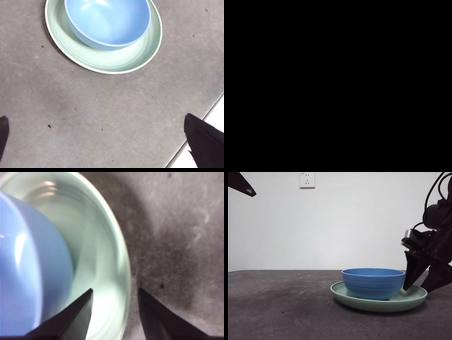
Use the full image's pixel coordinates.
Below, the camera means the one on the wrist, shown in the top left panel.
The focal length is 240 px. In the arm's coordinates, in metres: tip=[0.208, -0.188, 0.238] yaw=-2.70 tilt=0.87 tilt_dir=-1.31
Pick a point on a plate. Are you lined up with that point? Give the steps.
Plate: pixel (104, 56)
Going straight down, the gripper lands at: (64, 165)
Gap right in the image ≈ 0.054 m
Gap up in the image ≈ 0.161 m
Image right, in the arm's axes = (cos(yaw), sin(yaw)) = (cos(-2.70), sin(-2.70)) = (-0.904, -0.427)
Image up, in the arm's axes = (-sin(yaw), cos(yaw)) = (0.427, -0.904)
Move = gap right × image right + gap up × image up = 0.054 × (-0.904, -0.427) + 0.161 × (0.427, -0.904) = (0.020, -0.169) m
Target = tip + move = (0.208, -0.188) + (0.020, -0.169) = (0.228, -0.357) m
Length of the move = √(0.020² + (-0.169)²) = 0.170 m
Lined up (within 0.02 m)? 0.170 ≥ 0.02, so no
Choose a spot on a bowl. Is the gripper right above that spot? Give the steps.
Bowl: pixel (107, 7)
Going straight down, the gripper lands at: (64, 165)
Gap right in the image ≈ 0.057 m
Gap up in the image ≈ 0.255 m
Image right, in the arm's axes = (cos(yaw), sin(yaw)) = (cos(-2.70), sin(-2.70)) = (-0.904, -0.427)
Image up, in the arm's axes = (-sin(yaw), cos(yaw)) = (0.427, -0.904)
Move = gap right × image right + gap up × image up = 0.057 × (-0.904, -0.427) + 0.255 × (0.427, -0.904) = (0.057, -0.255) m
Target = tip + move = (0.208, -0.188) + (0.057, -0.255) = (0.265, -0.443) m
Length of the move = √(0.057² + (-0.255)²) = 0.261 m
Lined up (within 0.02 m)? 0.261 ≥ 0.02, so no
